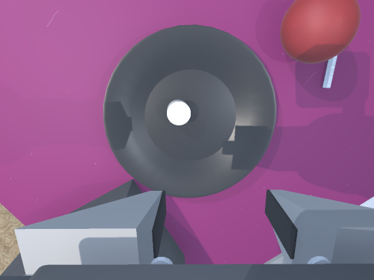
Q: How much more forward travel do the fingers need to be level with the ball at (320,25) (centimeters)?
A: Looks like 11.4 centimeters.
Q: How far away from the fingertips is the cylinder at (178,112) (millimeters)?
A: The gap is 140 millimeters.
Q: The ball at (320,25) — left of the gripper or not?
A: Nope
